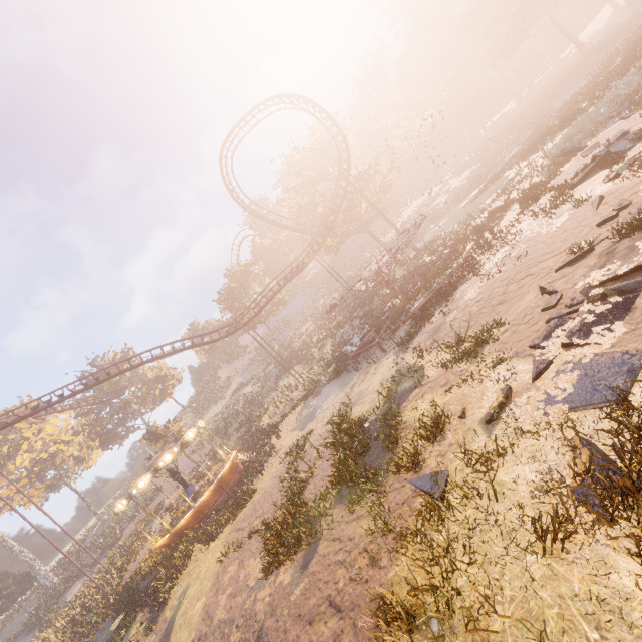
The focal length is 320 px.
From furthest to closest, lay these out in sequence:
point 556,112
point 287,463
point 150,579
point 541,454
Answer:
point 556,112, point 150,579, point 287,463, point 541,454

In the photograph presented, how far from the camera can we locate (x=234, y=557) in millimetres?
13102

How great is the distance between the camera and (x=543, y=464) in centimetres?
564

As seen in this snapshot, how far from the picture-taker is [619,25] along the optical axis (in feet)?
146

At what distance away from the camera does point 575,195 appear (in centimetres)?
1516

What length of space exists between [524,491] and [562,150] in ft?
82.6

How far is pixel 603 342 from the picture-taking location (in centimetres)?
694

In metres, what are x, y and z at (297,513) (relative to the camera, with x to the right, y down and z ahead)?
(-0.80, 6.54, 10.93)

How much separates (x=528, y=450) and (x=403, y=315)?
1599 centimetres

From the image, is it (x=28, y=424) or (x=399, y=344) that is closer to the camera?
(x=399, y=344)

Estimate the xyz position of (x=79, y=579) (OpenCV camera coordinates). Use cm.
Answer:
(-2793, 2990, 3716)

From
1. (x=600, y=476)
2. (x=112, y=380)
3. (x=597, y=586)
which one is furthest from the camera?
(x=112, y=380)

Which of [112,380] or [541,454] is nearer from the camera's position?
[541,454]

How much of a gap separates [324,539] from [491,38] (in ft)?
233

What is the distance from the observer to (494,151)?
49375 millimetres

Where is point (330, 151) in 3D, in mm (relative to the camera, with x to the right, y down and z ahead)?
(1242, -22033, 41844)

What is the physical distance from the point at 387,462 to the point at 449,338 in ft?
19.9

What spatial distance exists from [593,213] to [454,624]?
14.2m

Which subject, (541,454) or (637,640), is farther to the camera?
(541,454)

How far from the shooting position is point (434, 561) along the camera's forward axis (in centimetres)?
546

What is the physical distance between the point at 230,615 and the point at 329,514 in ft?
14.9

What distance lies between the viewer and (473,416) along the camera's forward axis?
26.2 ft

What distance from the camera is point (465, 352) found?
36.5ft
